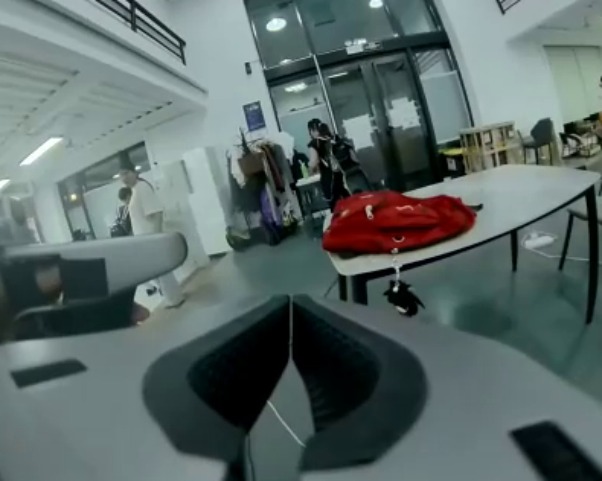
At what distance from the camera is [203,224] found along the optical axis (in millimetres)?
3365

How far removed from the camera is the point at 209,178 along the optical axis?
10.258ft

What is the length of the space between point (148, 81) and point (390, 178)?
3.803 metres

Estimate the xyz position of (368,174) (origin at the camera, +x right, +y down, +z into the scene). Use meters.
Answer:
(1.149, -1.088, 3.706)

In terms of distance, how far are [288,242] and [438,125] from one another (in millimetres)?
3250

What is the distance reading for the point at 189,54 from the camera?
9.101 feet

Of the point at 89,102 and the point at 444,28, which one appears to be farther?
the point at 444,28

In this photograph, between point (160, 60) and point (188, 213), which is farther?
point (188, 213)

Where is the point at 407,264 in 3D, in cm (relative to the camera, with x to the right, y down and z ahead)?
(27.3, 6.8, 58.0)

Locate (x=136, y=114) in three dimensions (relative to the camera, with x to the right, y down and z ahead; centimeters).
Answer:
(-281.3, -198.1, 295.4)

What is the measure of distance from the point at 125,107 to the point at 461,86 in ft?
18.713

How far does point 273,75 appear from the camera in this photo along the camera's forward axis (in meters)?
3.114

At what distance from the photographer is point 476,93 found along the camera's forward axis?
9.140 ft

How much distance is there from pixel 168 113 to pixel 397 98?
391.5 centimetres

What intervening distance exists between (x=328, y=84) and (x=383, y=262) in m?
3.682

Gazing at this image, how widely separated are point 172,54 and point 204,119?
1207mm

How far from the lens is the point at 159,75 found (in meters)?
1.922

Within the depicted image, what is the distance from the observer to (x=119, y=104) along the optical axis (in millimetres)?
2348

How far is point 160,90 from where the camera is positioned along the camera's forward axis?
207.7cm

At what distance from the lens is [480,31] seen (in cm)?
234.2

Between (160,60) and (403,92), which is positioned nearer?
(160,60)
